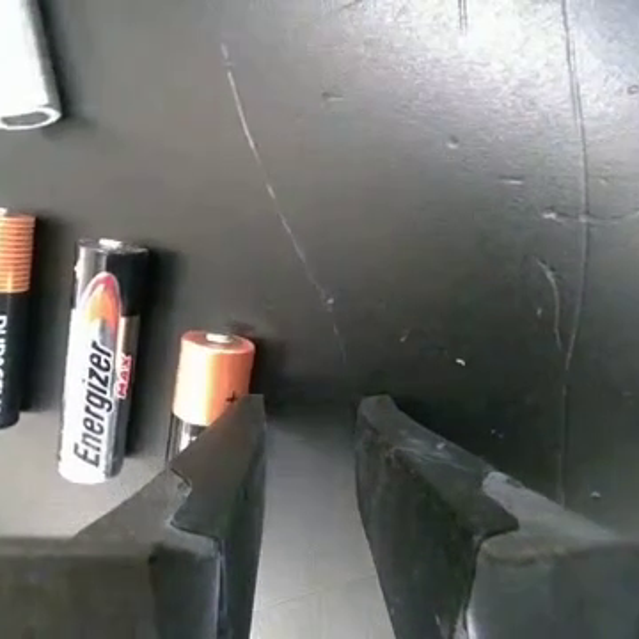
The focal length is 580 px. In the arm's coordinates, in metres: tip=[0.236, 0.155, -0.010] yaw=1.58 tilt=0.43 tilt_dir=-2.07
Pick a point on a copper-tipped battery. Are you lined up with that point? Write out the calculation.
Copper-tipped battery: pixel (206, 387)
Going straight down, the gripper lands at: (308, 418)
Error right in the picture ≈ -0.016 m
Error up in the picture ≈ 0.007 m
Picture right, in the arm's axes = (cos(yaw), sin(yaw)) = (cos(1.58), sin(1.58)) = (-0.009, 1.000)
Picture up, in the arm's axes = (-sin(yaw), cos(yaw)) = (-1.000, -0.009)
Move = error right * picture right + error up * picture up = -0.016 * (-0.009, 1.000) + 0.007 * (-1.000, -0.009) = (-0.007, -0.016) m
Target = tip + move = (0.236, 0.155) + (-0.007, -0.016) = (0.229, 0.139) m
Length of the move = sqrt((-0.007)^2 + (-0.016)^2) = 0.017 m
Lined up (within 0.02 m)? 0.017 < 0.02, so yes
